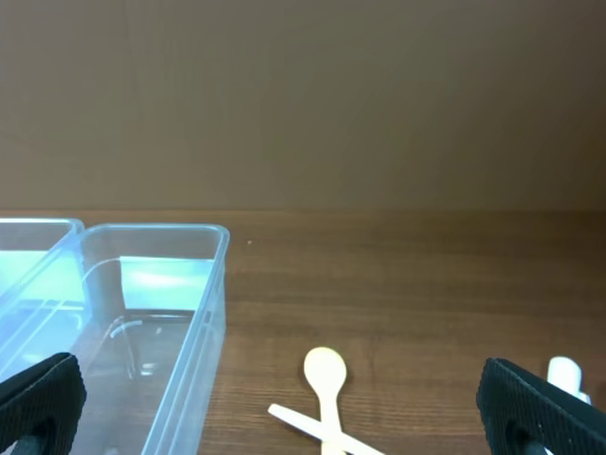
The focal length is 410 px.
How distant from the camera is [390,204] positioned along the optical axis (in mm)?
631

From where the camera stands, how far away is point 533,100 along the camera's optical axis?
1.837 feet

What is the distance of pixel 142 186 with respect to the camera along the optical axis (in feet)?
1.996

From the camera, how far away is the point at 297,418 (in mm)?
283

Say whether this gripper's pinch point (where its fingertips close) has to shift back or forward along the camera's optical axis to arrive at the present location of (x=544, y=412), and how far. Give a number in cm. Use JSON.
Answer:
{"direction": "back", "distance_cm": 2.0}

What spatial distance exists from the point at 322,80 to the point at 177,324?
1.168ft

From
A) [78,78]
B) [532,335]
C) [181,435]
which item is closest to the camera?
[181,435]

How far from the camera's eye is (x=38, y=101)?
54.6cm

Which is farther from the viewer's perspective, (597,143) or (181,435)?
(597,143)

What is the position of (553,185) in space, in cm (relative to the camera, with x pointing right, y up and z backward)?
(36.9, 6.2, -62.1)

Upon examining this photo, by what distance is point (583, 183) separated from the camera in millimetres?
621

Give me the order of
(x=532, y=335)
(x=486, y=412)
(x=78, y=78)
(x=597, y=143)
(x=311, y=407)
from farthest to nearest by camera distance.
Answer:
(x=597, y=143), (x=78, y=78), (x=532, y=335), (x=311, y=407), (x=486, y=412)

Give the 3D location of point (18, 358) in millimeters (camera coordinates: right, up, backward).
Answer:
(-235, -108, -322)

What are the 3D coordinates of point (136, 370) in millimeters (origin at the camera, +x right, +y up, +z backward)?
(-138, -119, -331)

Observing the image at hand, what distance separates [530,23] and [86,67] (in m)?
0.570

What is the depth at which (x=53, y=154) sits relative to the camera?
1.912ft

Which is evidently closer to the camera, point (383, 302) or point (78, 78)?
point (383, 302)

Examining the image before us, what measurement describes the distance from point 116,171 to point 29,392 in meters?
0.583

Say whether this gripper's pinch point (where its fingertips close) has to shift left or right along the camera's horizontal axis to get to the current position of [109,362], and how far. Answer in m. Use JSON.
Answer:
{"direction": "left", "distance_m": 0.159}

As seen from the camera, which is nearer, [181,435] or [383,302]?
[181,435]

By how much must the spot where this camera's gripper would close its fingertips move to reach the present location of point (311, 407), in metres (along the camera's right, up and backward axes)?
(0.011, -0.100, -0.212)

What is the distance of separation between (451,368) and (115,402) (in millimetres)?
270

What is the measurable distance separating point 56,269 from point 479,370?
1.181 ft

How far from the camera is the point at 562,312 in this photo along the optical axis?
41.8 centimetres

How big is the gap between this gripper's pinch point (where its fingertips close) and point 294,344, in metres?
0.282

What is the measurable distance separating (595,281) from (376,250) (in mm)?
239

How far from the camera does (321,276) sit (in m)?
0.467
